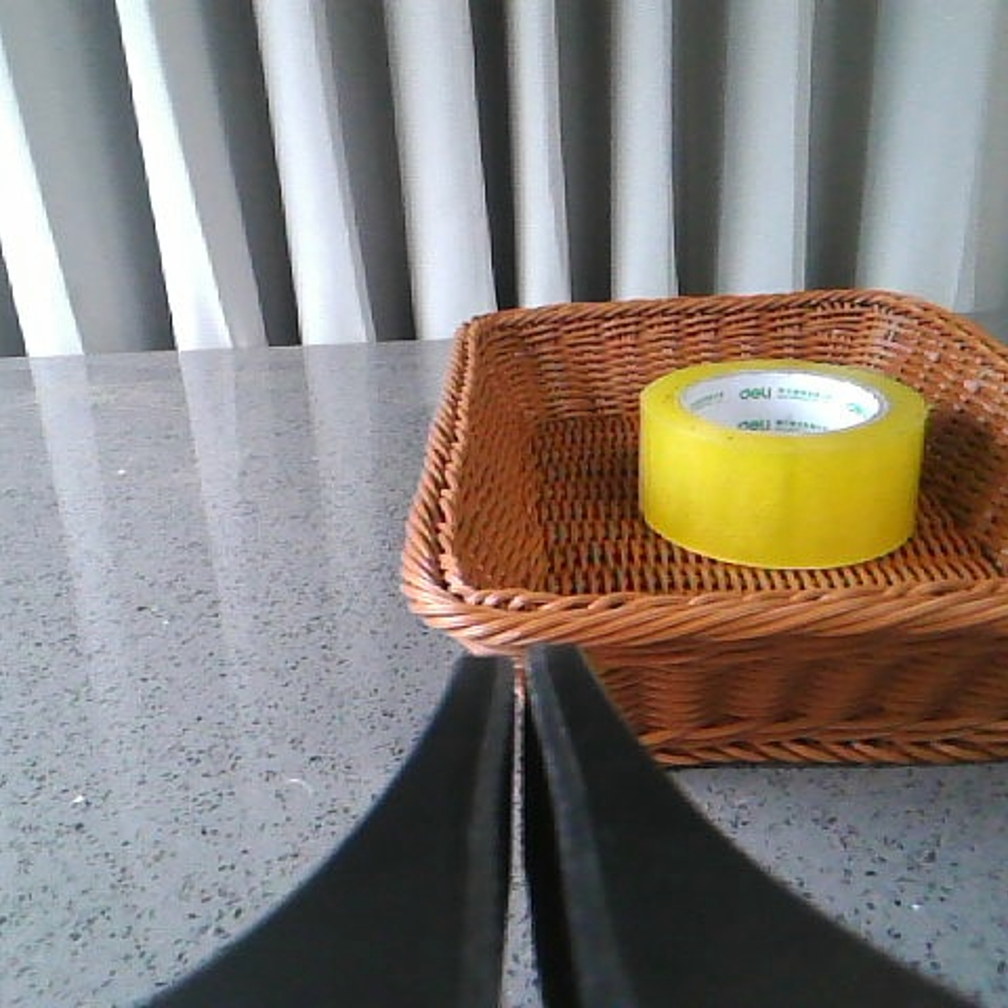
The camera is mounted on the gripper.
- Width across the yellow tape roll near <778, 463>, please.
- Roughly 10.5 centimeters
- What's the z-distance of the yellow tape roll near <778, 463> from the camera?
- Roughly 37.3 centimeters
